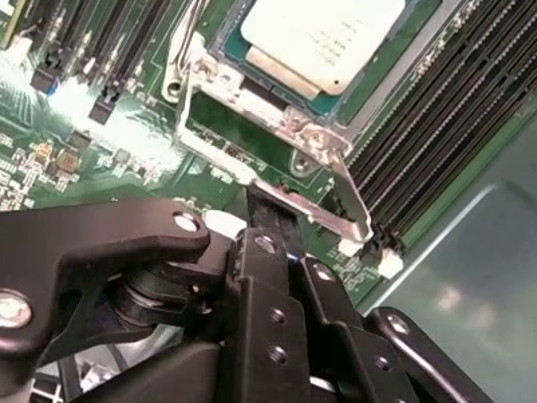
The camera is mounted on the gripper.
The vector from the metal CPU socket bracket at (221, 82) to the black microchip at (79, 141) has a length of 6 centimetres.
